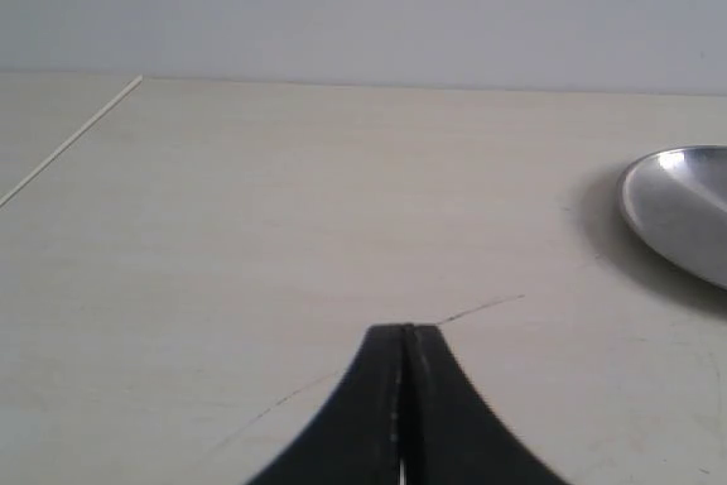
Project the fingertip-to-thin scratch at (485, 306) vector onto the approach axis: how long is it? Answer in millimeters. No need to be exact.
244 mm ahead.
How far forward must the end effector still travel before its fingertips come level with the plate at (726, 220)? Answer in millimeters. No need to be exact.
Around 331 mm to go.
left or right of the gripper, the plate at (726, 220)?
Right, judging by the image.
How far does the thin scratch at (485, 306) sit to either side of the jaws? Answer in millimeters. No need to be exact.
From here, 51 mm right.
